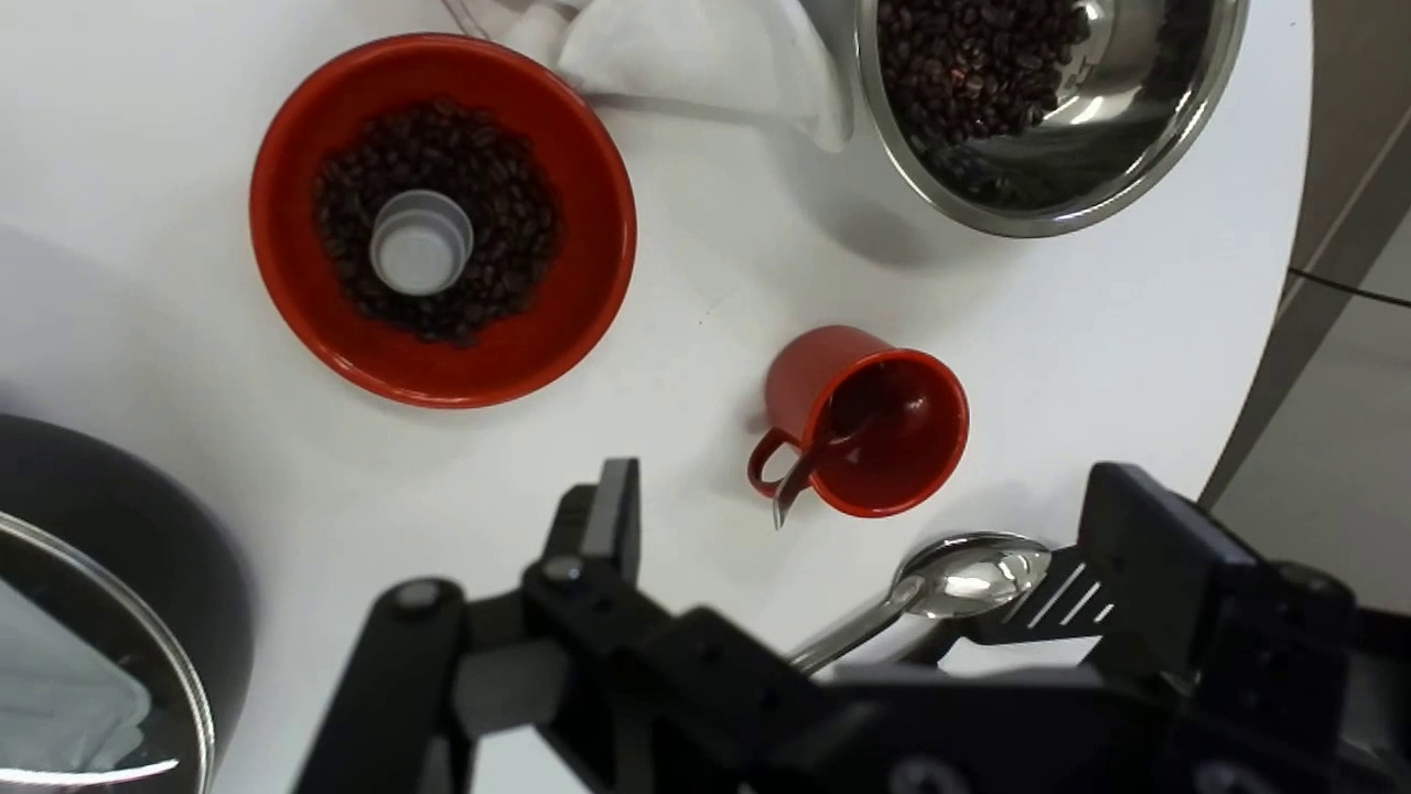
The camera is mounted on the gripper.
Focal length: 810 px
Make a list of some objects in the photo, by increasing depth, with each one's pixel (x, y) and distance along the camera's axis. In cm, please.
- small plastic cup: [421, 244], 33.8 cm
- black pot: [94, 535], 33.8 cm
- white plastic object: [755, 57], 36.9 cm
- red bowl: [585, 288], 41.1 cm
- metal bowl: [1149, 75], 41.3 cm
- metal spoon: [795, 482], 42.5 cm
- red mug: [907, 410], 45.5 cm
- metal spoon: [972, 573], 51.7 cm

